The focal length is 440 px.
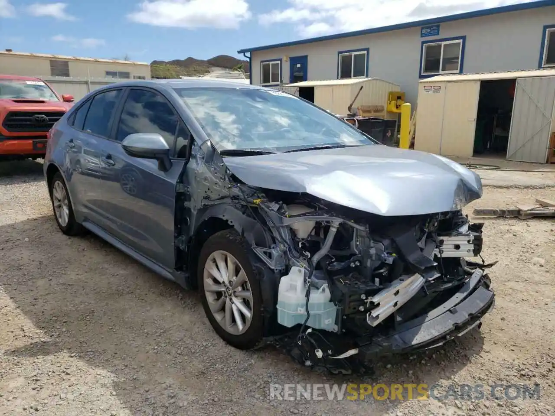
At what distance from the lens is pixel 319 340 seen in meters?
2.41

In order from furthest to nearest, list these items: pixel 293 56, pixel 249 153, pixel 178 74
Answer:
pixel 178 74, pixel 293 56, pixel 249 153

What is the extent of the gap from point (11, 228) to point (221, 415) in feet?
14.6

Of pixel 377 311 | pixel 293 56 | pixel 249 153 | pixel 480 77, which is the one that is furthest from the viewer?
pixel 293 56

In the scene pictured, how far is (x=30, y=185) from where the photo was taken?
8055 mm

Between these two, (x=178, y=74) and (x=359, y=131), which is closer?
(x=359, y=131)

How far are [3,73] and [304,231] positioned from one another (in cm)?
2397

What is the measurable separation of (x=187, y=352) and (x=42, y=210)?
452 cm

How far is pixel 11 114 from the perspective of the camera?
27.8 ft

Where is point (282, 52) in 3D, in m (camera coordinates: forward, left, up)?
(20.86, -0.26, 7.38)

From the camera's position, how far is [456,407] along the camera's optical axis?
2.38 m

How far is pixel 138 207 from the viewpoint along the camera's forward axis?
3502 millimetres

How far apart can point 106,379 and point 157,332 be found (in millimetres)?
570

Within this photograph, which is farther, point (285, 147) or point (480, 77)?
point (480, 77)

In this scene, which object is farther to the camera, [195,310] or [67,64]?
[67,64]

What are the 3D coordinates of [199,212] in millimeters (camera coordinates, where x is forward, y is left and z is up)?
(2982, 529, -34)

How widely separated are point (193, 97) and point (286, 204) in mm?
1328

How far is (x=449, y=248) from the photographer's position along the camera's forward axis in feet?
9.30

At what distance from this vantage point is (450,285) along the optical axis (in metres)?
2.80

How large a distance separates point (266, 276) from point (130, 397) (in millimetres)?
1012

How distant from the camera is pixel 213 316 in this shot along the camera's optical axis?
3.00m

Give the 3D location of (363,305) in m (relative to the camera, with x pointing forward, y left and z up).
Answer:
(2.32, -0.45, -0.51)

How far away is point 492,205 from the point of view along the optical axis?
6703 mm
